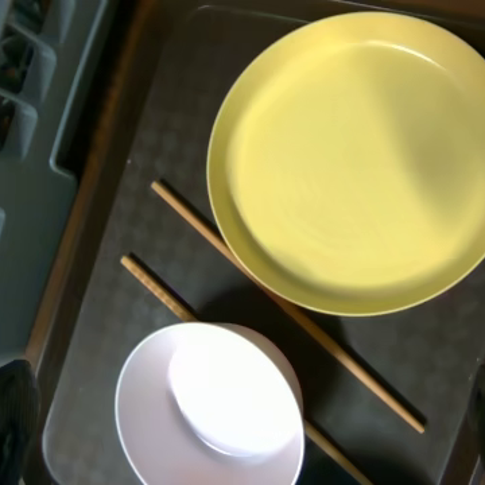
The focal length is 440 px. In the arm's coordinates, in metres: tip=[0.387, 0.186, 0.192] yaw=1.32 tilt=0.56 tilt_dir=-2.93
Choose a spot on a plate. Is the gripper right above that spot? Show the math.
Plate: at (364, 154)
Where the gripper would land: (331, 315)
Offset right in the image ≈ 0.023 m
Offset up in the image ≈ 0.104 m
Image right, in the arm's axes = (cos(yaw), sin(yaw)) = (cos(1.32), sin(1.32)) = (0.248, 0.969)
Image up, in the arm's axes = (-sin(yaw), cos(yaw)) = (-0.969, 0.248)
Move = offset right * image right + offset up * image up = 0.023 * (0.248, 0.969) + 0.104 * (-0.969, 0.248) = (-0.095, 0.048) m
New position = tip + move = (0.387, 0.186) + (-0.095, 0.048) = (0.292, 0.234) m
Length of the move = sqrt((-0.095)^2 + 0.048^2) = 0.106 m
Lined up (within 0.02 m)? 0.106 >= 0.02, so no
